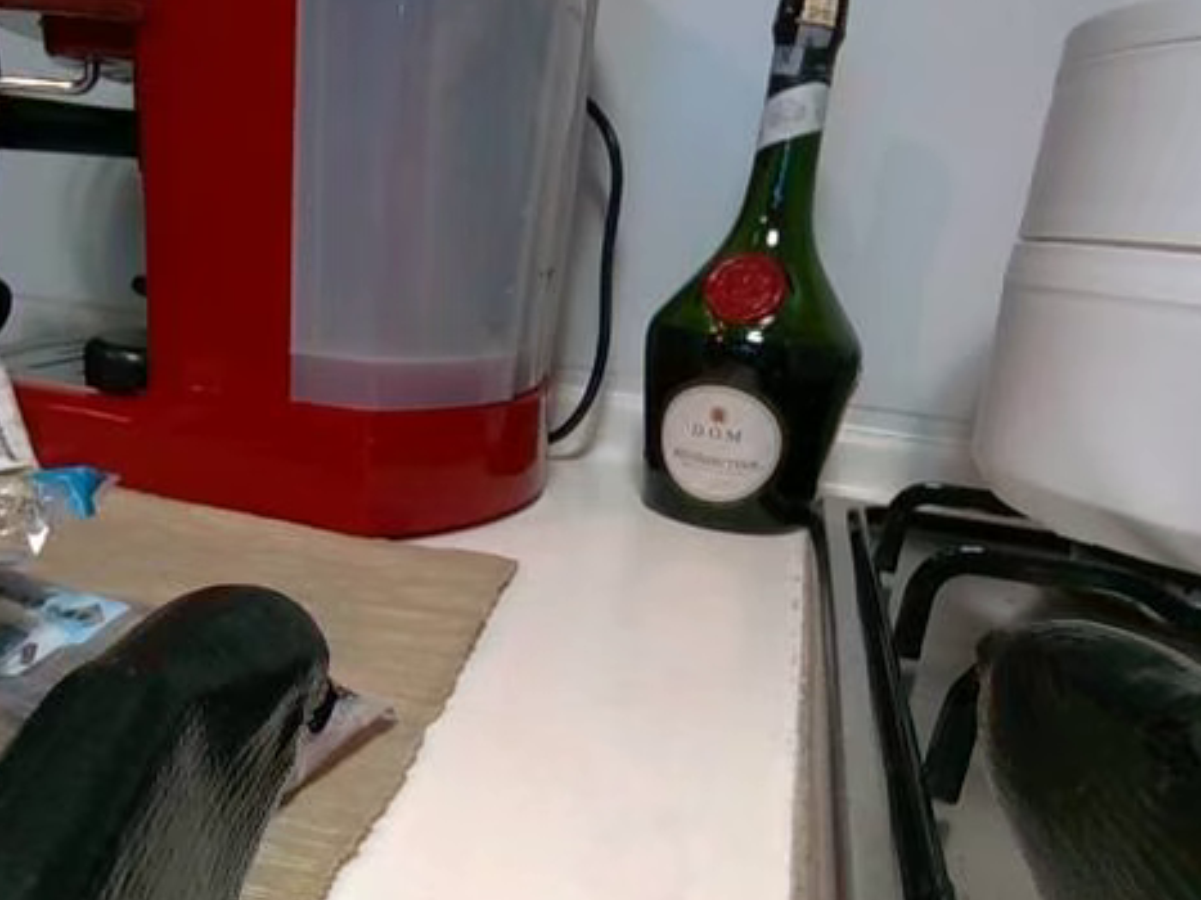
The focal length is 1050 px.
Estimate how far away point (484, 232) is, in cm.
40.4
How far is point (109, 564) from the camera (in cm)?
34.4
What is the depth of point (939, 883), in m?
0.201
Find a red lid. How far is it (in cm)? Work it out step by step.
Position in the image: (744, 289)
Edges: (705, 301), (786, 274)
Size in the image = √((786 - 705)² + (301 - 274)²) = 85 px
Actual size ≈ 3.6 cm
Distance from the camera = focal length · actual size / size in the image = 1050 · 3.6 / 85 = 44.5 cm
